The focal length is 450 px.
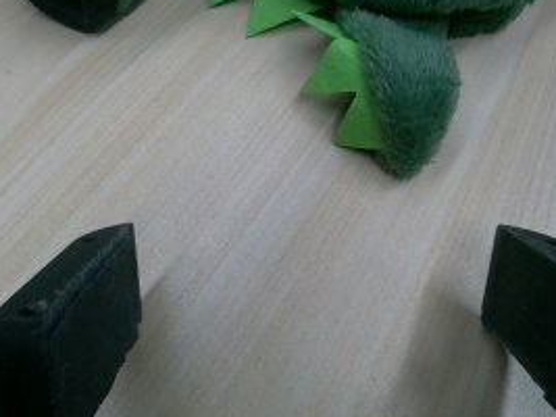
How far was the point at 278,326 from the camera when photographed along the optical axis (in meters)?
0.102

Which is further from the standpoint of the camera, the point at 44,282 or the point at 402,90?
the point at 402,90

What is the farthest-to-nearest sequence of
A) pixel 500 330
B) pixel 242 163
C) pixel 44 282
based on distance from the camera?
pixel 242 163
pixel 500 330
pixel 44 282

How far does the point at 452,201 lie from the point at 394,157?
0.019 metres

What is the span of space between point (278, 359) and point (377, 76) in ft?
0.236

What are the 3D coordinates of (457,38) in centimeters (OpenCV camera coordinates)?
(5.9, -5.6, 15.0)

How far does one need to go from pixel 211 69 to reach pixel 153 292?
73 mm

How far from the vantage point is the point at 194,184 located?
0.395ft

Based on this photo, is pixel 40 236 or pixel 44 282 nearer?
pixel 44 282

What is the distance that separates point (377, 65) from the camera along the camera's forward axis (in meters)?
0.114

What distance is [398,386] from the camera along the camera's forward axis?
9.5cm

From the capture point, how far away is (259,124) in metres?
0.131

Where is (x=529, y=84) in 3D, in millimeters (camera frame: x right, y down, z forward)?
(77, -38, 140)

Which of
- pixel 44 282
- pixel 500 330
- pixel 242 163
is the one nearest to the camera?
pixel 44 282

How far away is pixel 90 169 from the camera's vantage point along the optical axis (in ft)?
0.401

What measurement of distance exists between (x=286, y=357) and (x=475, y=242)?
55 mm

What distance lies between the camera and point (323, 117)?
13.2cm

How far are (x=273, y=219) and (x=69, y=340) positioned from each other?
6.2cm

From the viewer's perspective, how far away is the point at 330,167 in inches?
4.87

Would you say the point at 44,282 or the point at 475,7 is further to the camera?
the point at 475,7

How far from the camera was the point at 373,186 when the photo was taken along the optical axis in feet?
0.396

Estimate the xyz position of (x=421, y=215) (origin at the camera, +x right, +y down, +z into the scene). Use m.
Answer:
(0.037, 0.002, 0.116)
